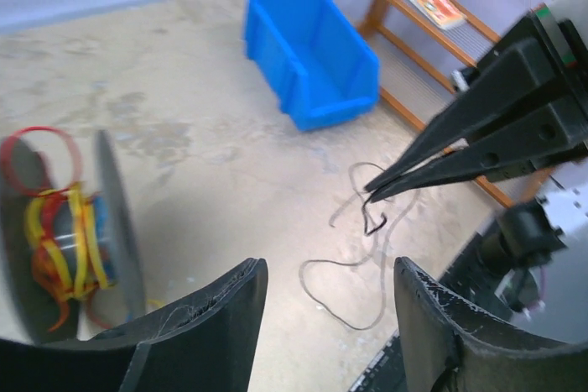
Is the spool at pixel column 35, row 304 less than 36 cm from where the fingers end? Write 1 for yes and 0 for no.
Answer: 1
